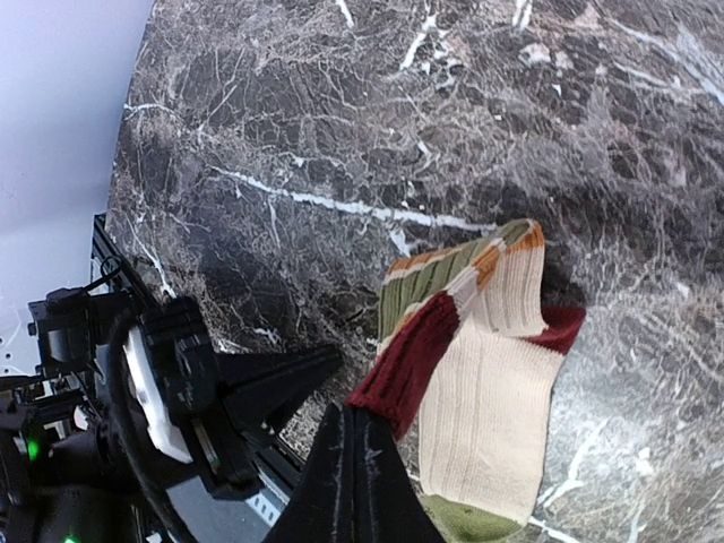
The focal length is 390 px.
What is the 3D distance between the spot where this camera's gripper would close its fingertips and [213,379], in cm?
8.1

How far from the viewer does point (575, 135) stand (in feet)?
0.52

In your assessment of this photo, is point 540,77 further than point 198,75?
No

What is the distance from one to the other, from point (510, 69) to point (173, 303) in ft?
0.64

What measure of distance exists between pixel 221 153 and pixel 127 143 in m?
0.23

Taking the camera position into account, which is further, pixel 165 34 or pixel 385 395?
pixel 165 34

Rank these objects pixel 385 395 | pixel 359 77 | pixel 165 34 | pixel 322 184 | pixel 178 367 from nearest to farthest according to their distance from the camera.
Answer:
pixel 385 395 → pixel 178 367 → pixel 359 77 → pixel 322 184 → pixel 165 34

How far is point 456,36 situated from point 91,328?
1.459ft

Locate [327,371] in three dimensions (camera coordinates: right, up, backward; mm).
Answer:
(-14, -59, -227)

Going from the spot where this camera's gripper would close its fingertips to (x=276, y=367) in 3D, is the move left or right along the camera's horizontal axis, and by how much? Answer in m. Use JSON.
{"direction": "left", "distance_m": 0.043}

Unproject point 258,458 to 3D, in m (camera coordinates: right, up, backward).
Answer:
(-0.089, -0.179, -0.337)

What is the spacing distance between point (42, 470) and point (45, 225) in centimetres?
47.2

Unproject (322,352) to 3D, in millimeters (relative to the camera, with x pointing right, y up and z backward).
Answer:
(-17, -47, -227)

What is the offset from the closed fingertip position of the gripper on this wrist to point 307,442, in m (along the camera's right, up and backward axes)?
(-0.037, -0.108, -0.213)

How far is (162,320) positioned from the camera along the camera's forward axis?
130mm

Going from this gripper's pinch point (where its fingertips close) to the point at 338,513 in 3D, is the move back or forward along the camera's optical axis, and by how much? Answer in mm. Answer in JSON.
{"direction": "back", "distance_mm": 35}

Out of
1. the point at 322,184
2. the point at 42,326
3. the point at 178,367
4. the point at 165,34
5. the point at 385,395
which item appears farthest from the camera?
the point at 165,34

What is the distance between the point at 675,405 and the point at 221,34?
43.8 cm

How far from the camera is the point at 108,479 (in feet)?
0.55

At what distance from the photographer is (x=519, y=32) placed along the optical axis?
16.4cm

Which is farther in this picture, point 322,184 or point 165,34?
point 165,34

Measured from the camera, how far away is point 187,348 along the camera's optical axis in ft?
0.41

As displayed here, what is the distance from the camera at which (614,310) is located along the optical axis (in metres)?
0.16

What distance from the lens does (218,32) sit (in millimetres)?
305

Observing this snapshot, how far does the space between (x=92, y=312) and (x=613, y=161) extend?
1.597 ft

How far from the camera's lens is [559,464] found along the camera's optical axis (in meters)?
0.18

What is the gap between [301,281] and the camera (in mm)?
274
